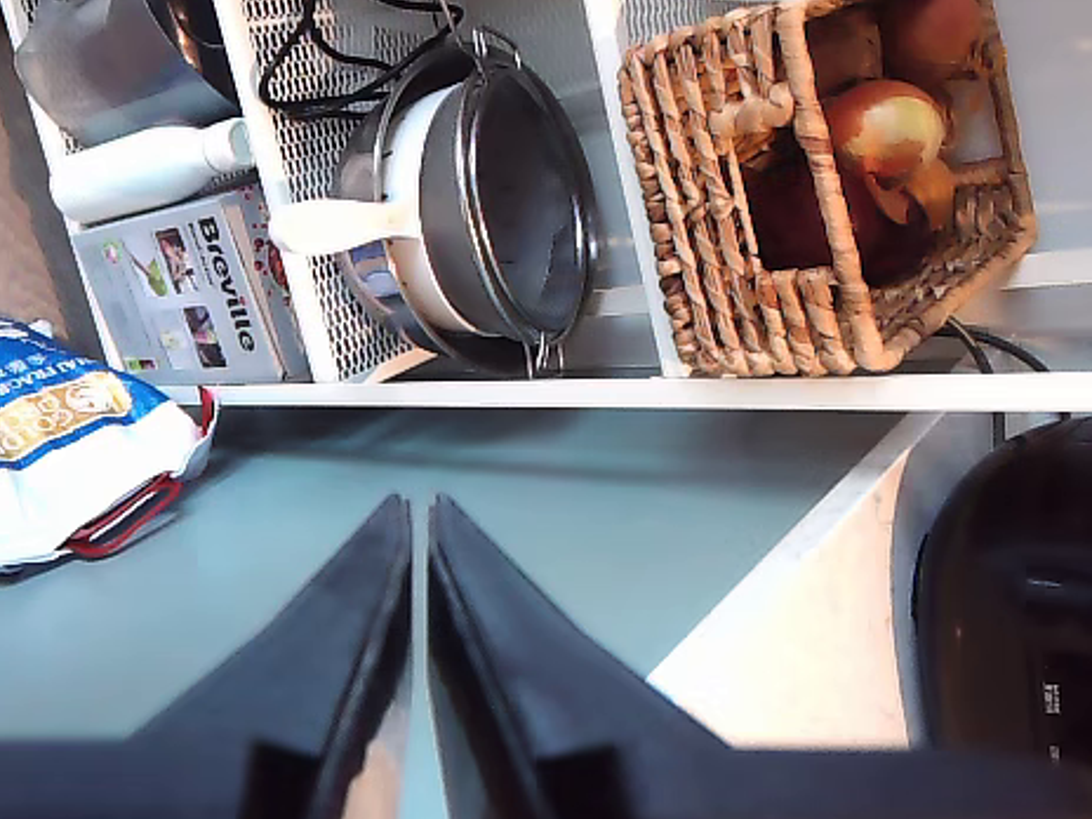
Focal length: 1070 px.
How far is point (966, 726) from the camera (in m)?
0.563
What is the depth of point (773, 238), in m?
0.573
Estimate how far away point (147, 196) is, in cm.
101.3
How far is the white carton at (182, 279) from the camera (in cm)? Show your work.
Real size: about 17.2 cm
Edge pixels: (163, 210), (211, 384)
Size in the image = sqrt((211 - 163)^2 + (384 - 210)^2) = 180 px
Distance = focal length * real size / size in the image = 1070 * 17.2 / 180 = 102.2 cm
